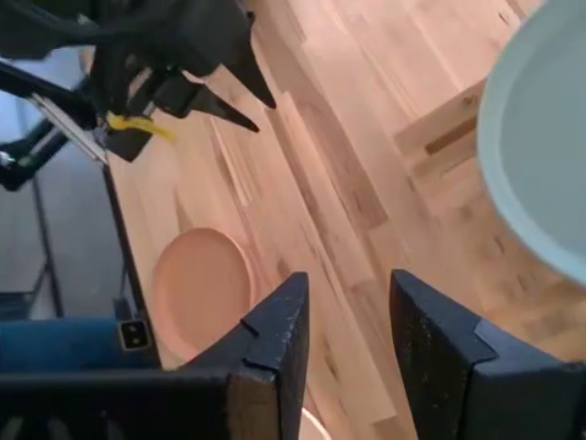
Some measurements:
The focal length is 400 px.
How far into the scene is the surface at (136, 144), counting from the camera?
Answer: 0.304 metres.
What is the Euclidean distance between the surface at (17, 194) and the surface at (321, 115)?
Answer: 2.652 metres.
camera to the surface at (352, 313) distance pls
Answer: 0.461 metres.
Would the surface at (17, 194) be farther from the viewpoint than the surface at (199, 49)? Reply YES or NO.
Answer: YES.
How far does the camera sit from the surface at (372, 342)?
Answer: 0.444 metres.
